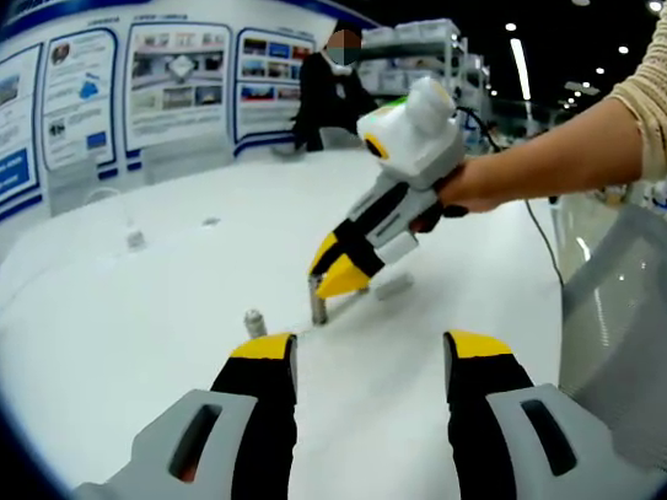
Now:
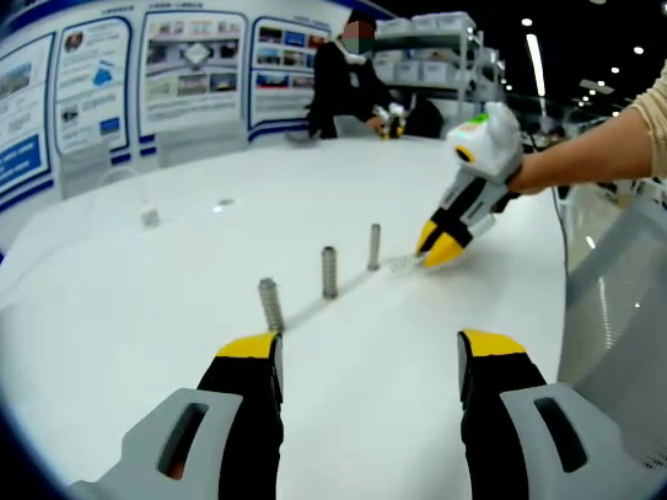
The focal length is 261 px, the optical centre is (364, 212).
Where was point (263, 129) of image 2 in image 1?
[249, 142]
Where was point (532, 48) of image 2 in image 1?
[516, 52]
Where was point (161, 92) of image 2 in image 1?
[147, 106]
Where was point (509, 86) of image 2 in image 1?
[494, 91]
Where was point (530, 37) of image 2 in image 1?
[514, 42]
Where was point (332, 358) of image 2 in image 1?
[325, 387]
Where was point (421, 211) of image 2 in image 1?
hidden
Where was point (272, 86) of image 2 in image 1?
[257, 98]
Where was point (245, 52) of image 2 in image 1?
[229, 64]
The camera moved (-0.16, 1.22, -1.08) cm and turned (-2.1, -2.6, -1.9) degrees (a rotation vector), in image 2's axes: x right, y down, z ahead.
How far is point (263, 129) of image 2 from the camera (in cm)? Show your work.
Same point in image 1: (249, 142)
Lens distortion: too large to triangulate
Depth by eye: about 221.9 cm
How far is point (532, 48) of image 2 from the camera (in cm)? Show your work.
Same point in image 1: (516, 52)
Lens distortion: too large to triangulate
Depth by eye: about 334.9 cm
